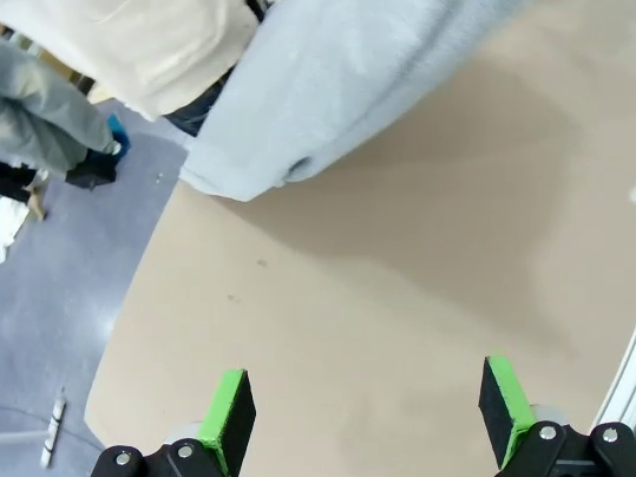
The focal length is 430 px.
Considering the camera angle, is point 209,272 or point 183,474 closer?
point 183,474

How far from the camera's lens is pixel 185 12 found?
0.520 meters

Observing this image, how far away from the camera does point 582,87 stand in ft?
1.265

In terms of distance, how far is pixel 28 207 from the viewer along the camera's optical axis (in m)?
2.071

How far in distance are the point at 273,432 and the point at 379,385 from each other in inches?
5.34

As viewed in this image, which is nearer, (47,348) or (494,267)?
(494,267)

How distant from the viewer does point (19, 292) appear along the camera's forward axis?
2.093 metres

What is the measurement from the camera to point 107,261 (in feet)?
5.948

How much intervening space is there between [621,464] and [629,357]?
0.497 metres

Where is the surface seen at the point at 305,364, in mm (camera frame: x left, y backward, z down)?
(14, -446, 135)

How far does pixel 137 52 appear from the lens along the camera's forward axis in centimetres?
51.9

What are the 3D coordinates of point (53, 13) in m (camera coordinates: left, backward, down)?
(0.329, -0.406, -0.278)

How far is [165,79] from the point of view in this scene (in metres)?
0.586

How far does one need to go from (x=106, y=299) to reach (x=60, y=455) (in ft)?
3.062

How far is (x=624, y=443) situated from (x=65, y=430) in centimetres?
233.4

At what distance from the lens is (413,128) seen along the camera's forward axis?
45.4 cm

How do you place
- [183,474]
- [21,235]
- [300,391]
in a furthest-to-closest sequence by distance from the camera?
[21,235]
[300,391]
[183,474]

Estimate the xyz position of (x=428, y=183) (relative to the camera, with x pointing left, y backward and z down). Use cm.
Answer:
(-11.6, -43.4, -5.7)

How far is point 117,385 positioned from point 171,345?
0.415 feet

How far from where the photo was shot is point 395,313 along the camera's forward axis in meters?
0.420

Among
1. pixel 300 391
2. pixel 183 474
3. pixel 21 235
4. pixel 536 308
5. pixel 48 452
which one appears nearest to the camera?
pixel 183 474

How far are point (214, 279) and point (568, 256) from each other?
0.399 meters

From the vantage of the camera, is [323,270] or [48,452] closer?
[323,270]
